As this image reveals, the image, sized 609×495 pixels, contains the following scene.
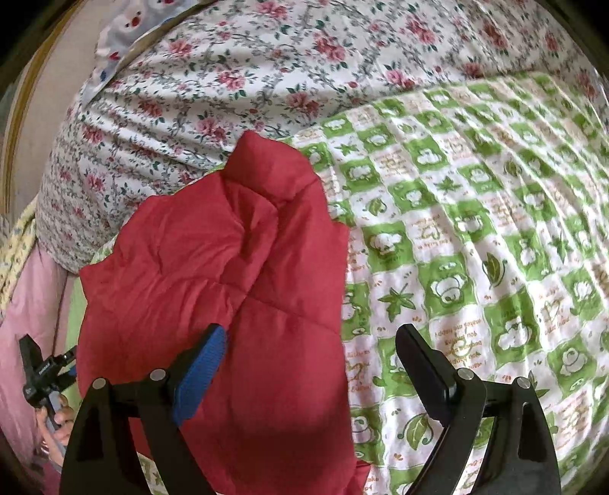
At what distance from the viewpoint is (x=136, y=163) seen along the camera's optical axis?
0.302 metres

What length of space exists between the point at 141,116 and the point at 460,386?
0.458 metres

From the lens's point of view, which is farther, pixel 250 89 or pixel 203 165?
pixel 203 165

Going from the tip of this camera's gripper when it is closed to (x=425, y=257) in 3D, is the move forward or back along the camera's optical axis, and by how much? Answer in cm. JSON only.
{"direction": "forward", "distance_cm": 3.3}

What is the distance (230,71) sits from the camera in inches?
9.23

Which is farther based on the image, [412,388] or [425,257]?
[425,257]

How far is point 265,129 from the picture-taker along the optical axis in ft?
1.013

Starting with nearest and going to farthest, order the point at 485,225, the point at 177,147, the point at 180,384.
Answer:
the point at 180,384
the point at 485,225
the point at 177,147

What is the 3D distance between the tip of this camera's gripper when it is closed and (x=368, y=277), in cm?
7.2

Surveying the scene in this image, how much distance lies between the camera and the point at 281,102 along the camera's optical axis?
0.270 metres

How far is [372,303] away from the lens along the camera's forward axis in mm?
168

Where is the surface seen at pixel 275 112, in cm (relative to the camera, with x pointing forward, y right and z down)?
(28.5, -4.8, -21.2)

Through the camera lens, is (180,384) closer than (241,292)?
Yes

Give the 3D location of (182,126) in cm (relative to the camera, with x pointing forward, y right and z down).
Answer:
(27.9, -19.6, -20.6)

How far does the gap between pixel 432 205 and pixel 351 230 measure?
0.078 metres

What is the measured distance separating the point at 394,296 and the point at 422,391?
0.303 feet

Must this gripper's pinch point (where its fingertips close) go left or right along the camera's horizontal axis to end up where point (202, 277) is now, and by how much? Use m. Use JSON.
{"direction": "left", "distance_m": 0.074}

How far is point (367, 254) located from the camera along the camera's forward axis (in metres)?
0.190

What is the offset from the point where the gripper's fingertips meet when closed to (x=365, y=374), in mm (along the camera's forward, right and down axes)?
(14, 38, 41)

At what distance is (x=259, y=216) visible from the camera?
164mm

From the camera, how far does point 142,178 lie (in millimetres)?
329

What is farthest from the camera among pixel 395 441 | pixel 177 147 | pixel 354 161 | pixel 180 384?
pixel 177 147

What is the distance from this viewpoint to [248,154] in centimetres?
17.7

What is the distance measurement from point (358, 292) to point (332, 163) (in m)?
0.156

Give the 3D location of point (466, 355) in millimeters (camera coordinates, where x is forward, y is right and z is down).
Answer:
(113, 99, 59)

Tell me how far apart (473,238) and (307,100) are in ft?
0.880

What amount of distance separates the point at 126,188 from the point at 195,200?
29.5 centimetres
